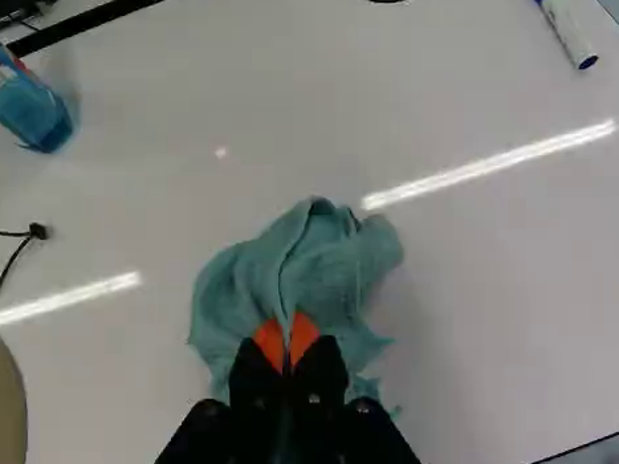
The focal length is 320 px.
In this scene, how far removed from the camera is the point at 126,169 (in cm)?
33.6

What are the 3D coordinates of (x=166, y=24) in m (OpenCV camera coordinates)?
(-0.180, -0.257, 0.415)

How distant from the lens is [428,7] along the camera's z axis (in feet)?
1.305

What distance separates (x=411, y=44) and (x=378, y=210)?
200mm

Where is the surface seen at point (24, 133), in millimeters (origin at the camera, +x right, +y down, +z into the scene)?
(-296, -103, 317)

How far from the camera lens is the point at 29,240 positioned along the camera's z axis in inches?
12.09

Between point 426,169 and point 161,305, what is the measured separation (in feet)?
0.914

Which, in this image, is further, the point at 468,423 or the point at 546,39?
the point at 546,39

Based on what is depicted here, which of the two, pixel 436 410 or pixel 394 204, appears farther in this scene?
pixel 394 204

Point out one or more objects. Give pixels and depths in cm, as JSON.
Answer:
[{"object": "white worktop", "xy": [538, 248], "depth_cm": 28.4}]

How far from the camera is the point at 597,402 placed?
23.6 centimetres

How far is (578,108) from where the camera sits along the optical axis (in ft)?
1.103

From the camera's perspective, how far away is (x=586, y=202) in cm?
29.8

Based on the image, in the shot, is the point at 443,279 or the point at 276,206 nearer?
the point at 443,279

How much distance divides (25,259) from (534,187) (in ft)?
1.624

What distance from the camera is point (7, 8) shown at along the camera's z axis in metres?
0.424

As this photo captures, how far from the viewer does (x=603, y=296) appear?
26.6 cm

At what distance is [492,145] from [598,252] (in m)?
0.128
